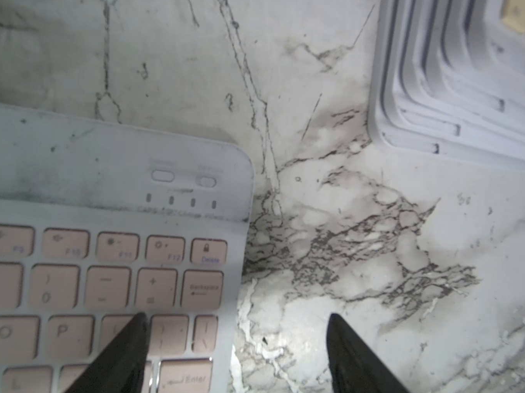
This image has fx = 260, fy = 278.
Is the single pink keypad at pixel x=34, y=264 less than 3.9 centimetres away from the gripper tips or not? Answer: no
